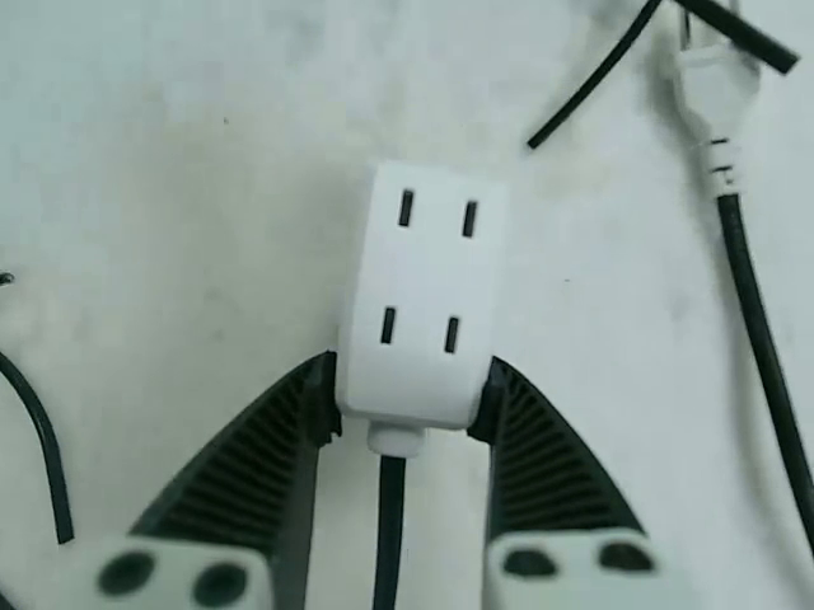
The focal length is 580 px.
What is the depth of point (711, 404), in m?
0.152
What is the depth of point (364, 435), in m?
0.173
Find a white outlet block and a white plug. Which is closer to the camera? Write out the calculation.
White outlet block: pixel (425, 298), depth: about 11.8 cm
White plug: pixel (709, 75), depth: about 14.6 cm
Comparison: 11.8 < 14.6
Answer: white outlet block
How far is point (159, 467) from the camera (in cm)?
19.0
